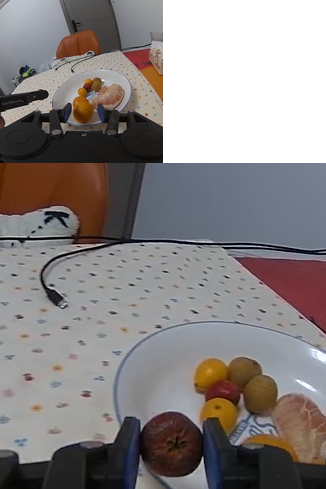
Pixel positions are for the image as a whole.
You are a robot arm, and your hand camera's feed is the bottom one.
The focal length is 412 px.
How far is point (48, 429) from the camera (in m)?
0.248
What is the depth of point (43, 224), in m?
0.715
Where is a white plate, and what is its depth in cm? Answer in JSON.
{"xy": [156, 359], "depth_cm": 29.0}
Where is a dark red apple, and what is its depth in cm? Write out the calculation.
Position in the image: (172, 443)
Edge pixels: (171, 411), (171, 477)
Size in the image = 477 - 411 = 66 px
Physical size ≈ 2.3 cm
Depth = focal length × physical size / size in the image = 412 × 2.3 / 66 = 14.4 cm
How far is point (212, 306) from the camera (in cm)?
45.0
